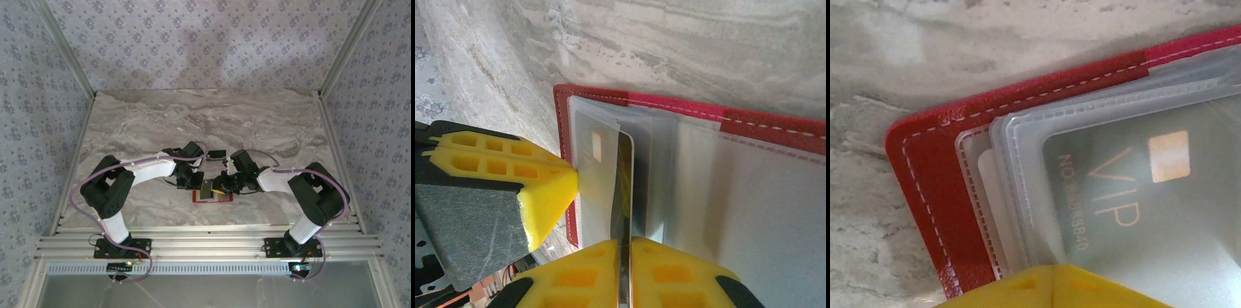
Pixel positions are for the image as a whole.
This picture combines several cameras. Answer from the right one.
### Looking at this photo, what's the depth of the red cover at (938, 190)?
[A] 1 cm
[B] 8 cm
[C] 5 cm
[D] 2 cm
B

### At what distance from the camera does the grey credit card at (1141, 190) appear?
[A] 5 cm
[B] 9 cm
B

### depth from camera for the spot at pixel (1147, 61)
[A] 2 cm
[B] 9 cm
[C] 4 cm
B

